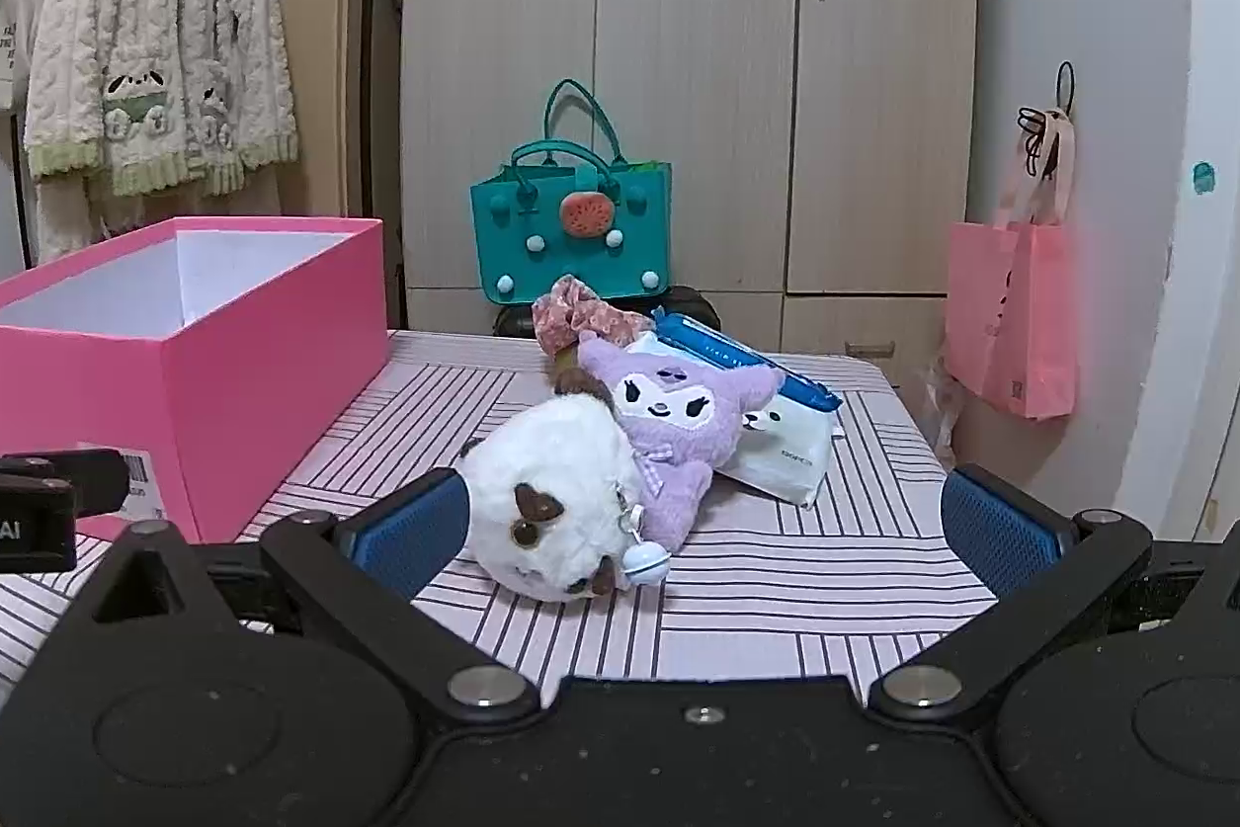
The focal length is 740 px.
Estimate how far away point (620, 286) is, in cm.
115.4
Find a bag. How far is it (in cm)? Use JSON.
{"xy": [595, 217], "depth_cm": 109.2}
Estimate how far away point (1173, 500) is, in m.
0.775
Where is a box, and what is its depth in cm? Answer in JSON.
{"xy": [206, 347], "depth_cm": 27.4}
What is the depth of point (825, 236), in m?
1.341
